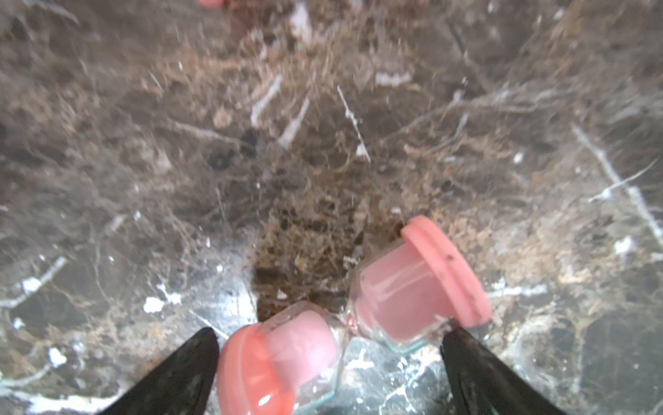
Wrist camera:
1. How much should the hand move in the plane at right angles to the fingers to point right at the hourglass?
2.9cm right and 2.7cm up
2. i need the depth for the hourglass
8.2cm
